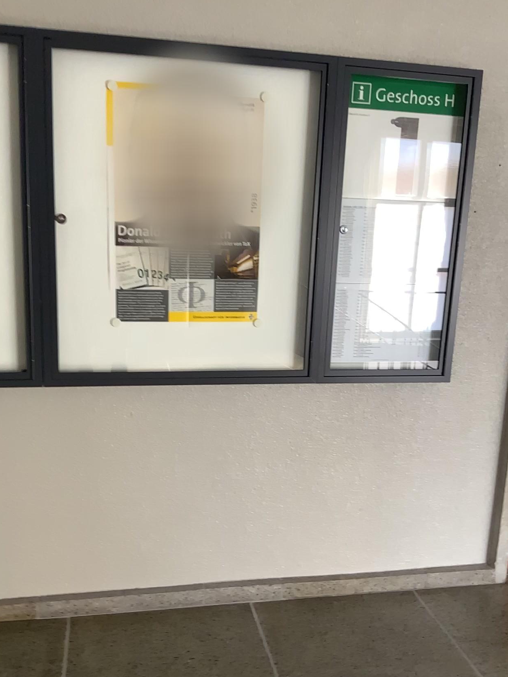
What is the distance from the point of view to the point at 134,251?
2.23 m

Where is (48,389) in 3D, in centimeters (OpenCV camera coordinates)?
(-71, 18, 226)

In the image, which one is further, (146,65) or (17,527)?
(17,527)

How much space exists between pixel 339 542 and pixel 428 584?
426mm

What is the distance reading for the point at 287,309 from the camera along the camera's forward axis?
7.85ft

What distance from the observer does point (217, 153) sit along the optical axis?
7.31 feet

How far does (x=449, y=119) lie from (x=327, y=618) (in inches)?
74.3

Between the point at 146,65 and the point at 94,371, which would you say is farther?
the point at 94,371

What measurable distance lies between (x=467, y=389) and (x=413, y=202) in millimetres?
777

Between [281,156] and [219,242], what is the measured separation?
36 centimetres

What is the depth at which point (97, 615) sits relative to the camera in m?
2.39

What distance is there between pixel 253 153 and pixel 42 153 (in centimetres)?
69

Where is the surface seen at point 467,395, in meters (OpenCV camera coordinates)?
(0.85, 0.23, 2.61)

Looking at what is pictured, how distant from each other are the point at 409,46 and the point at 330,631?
2.10 m

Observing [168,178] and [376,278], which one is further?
[376,278]

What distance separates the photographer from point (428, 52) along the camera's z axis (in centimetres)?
232

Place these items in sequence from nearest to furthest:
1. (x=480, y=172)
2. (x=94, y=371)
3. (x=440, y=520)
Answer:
1. (x=94, y=371)
2. (x=480, y=172)
3. (x=440, y=520)

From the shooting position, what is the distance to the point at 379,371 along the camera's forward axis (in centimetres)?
249

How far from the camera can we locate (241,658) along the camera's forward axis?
2.19 meters

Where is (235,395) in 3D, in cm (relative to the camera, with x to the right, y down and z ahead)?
(-7, 21, 241)

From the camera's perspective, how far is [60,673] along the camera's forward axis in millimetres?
2076

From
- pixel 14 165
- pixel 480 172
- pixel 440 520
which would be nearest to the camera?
pixel 14 165

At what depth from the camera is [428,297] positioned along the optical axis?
249 cm
